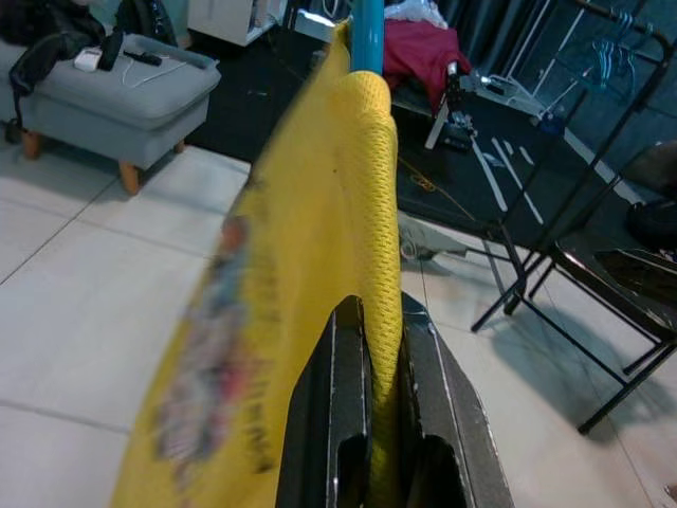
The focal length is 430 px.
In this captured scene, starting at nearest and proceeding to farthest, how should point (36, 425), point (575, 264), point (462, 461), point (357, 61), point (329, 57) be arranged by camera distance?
point (462, 461)
point (357, 61)
point (329, 57)
point (36, 425)
point (575, 264)

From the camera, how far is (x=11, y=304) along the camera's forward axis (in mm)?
934

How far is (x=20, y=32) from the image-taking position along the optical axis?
1.104m

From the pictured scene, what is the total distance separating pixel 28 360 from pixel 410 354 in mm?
1047

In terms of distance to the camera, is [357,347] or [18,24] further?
[18,24]

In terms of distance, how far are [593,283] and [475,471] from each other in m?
1.157

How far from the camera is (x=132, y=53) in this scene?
1.294 meters

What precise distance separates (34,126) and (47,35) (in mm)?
245

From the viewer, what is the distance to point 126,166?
1.290m

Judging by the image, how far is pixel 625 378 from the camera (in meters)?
1.403

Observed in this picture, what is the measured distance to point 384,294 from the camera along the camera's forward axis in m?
0.082

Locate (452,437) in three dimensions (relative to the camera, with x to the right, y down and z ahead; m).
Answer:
(0.016, 0.028, 0.065)

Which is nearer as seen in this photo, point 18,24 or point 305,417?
point 305,417

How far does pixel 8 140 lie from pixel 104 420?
3.017ft

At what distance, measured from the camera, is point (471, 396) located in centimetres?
7.1

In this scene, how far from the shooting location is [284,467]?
67 mm

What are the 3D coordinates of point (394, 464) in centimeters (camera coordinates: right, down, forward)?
(0.8, 3.5, 7.0)

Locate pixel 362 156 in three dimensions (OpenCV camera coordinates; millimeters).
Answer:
(4, -21, 96)

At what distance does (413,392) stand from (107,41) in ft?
4.931

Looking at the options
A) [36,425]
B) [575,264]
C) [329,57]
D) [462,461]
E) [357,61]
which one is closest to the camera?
[462,461]

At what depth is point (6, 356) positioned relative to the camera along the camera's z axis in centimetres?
86.1

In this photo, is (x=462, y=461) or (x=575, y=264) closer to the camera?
(x=462, y=461)

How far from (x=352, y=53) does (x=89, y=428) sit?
0.952 metres
